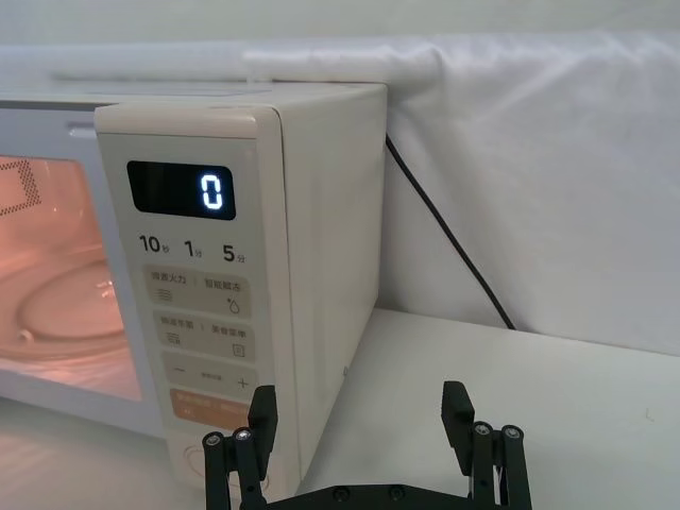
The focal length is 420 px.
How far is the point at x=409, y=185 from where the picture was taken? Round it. About 45 cm from the camera.
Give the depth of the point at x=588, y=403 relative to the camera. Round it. 37 cm.
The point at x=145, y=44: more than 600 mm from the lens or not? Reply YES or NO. NO
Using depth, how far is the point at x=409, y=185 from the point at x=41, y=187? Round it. It's about 45 cm.
